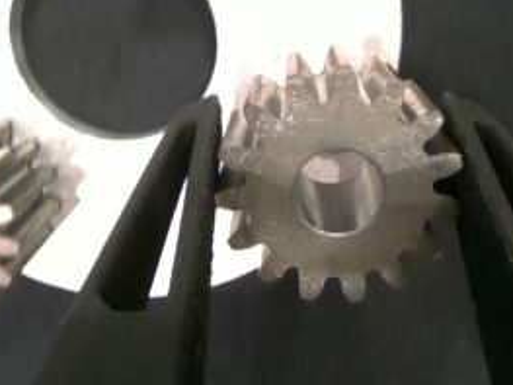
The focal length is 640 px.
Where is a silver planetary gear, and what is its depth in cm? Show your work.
Location: (332, 221)
Opposite edges: (317, 296), (356, 68)
Apparent size = sqrt((356 - 317)^2 + (296 - 68)^2) = 231 px
Actual size: about 4.1 cm
Distance = focal length * actual size / apparent size = 640 * 4.1 / 231 = 11.4 cm
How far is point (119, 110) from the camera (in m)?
0.163
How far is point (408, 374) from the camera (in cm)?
18.3
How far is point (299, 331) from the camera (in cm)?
18.0
